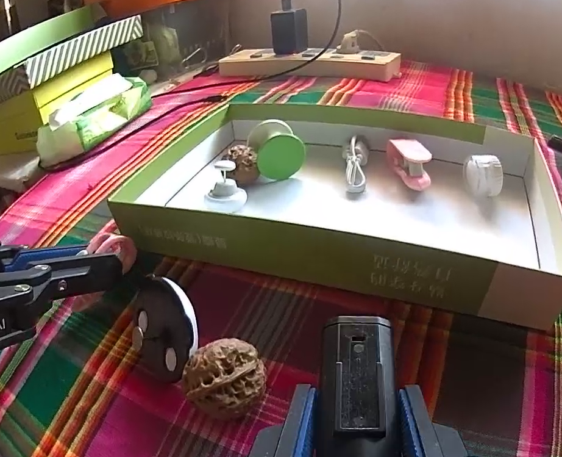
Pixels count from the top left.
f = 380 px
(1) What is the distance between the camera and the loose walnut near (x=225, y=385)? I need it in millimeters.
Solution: 119 millimeters from the camera.
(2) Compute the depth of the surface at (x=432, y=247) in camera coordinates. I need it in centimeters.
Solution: The surface at (x=432, y=247) sits about 13.7 centimeters away.
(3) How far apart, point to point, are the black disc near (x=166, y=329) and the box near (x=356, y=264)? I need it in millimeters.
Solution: Straight line: 85 millimeters.
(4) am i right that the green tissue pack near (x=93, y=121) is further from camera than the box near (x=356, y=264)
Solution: yep
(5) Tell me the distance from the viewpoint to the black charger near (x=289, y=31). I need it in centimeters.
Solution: Approximately 47.8 centimeters.
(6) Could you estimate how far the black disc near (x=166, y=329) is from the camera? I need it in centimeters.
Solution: Roughly 14.5 centimeters from the viewpoint.
